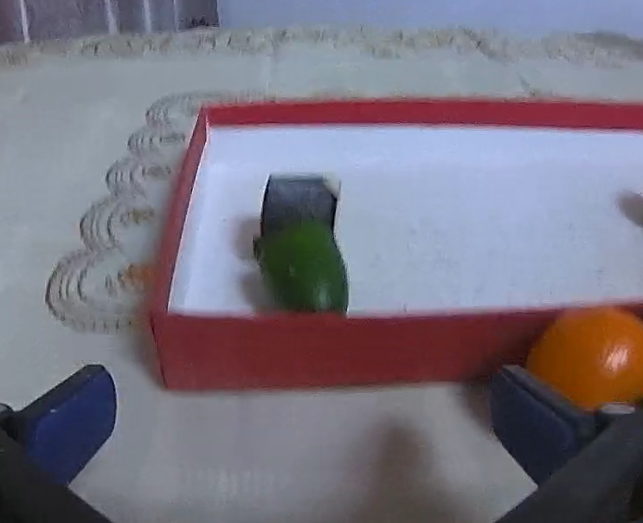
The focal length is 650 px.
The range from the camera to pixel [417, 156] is 35.8 cm.
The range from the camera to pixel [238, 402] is 20.4 cm.
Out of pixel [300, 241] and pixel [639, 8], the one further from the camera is pixel [639, 8].
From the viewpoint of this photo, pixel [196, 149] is 30.4 cm away.
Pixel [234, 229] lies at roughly 29.4 cm from the camera.
